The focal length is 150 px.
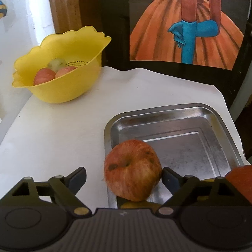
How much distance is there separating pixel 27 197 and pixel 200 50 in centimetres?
75.3

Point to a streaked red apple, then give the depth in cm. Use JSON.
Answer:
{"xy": [132, 170], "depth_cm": 11.9}

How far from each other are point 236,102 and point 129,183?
103.1 centimetres

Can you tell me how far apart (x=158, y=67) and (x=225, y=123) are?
0.476m

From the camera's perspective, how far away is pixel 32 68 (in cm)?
27.1

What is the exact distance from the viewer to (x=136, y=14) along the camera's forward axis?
16.87 inches

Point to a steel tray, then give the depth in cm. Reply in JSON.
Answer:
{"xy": [190, 116], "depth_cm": 24.0}

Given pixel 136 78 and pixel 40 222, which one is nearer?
pixel 40 222

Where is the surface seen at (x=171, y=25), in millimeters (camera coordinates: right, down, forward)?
(185, -416, 466)

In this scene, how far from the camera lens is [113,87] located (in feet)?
1.029

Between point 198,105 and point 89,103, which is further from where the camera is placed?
point 89,103

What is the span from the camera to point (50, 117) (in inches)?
10.26

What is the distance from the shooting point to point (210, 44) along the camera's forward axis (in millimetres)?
517

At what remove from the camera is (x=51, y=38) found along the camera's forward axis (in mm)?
280

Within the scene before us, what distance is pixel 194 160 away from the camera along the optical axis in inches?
7.57

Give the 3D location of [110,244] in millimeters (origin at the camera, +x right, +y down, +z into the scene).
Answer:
(-5, 41, 38)

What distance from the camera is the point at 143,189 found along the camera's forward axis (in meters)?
0.117

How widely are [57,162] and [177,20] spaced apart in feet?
2.075

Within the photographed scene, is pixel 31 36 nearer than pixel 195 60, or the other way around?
pixel 31 36
